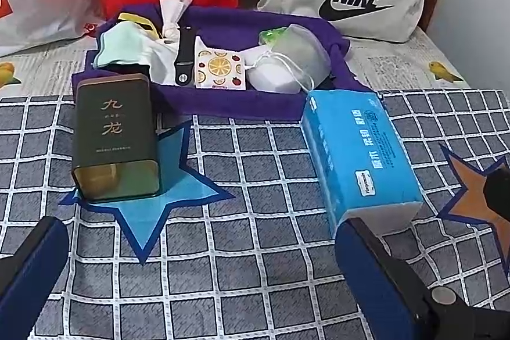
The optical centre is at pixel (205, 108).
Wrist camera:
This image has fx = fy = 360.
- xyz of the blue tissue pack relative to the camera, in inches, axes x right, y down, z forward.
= 6.0, 1.3, 12.4
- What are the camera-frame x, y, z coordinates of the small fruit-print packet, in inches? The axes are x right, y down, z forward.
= 0.9, -2.7, 17.4
